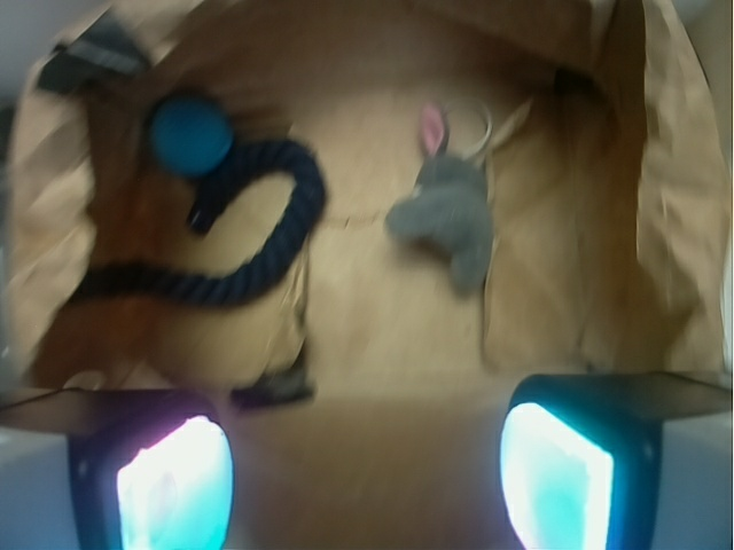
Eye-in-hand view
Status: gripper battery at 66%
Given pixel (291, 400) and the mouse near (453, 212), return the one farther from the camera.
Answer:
That's pixel (291, 400).
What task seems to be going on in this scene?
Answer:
A gripper seems to be getting ready to pick up one of the scattered objects.
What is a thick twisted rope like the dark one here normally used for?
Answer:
Tying or pulling things
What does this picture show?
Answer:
A blurry view from above, between two glowing gripper fingers, of a brown paper surface holding a gray plush toy, a dark twisted rope, a round blue object and a few dark items.
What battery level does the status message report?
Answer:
66%
